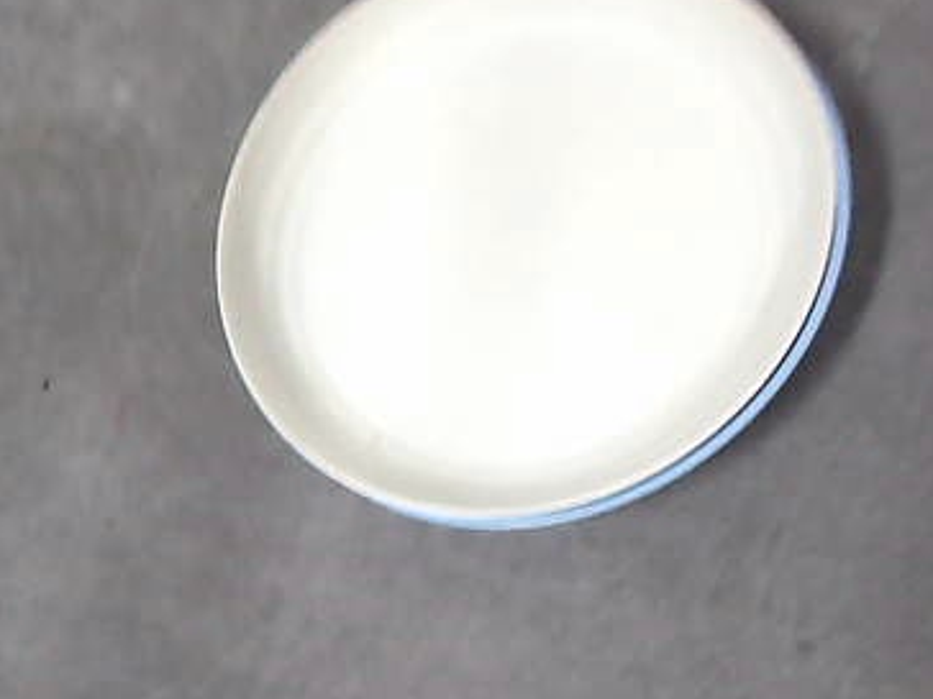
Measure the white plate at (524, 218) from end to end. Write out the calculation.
True size: about 20.4 cm
Edges: (304, 457), (759, 2)
Size in the image = sqrt((759 - 304)^2 + (457 - 2)^2) = 643 px
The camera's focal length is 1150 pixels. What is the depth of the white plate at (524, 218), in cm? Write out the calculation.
Depth = focal length * true size / size in the image = 1150 * 20.4 / 643 = 36.5 cm
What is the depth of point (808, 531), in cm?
34.6
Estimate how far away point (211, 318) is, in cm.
46.0
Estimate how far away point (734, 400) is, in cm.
34.6
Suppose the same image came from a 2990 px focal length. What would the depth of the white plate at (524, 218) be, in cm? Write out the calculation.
Depth = focal length * true size / size in the image = 2990 * 20.4 / 643 = 94.9 cm
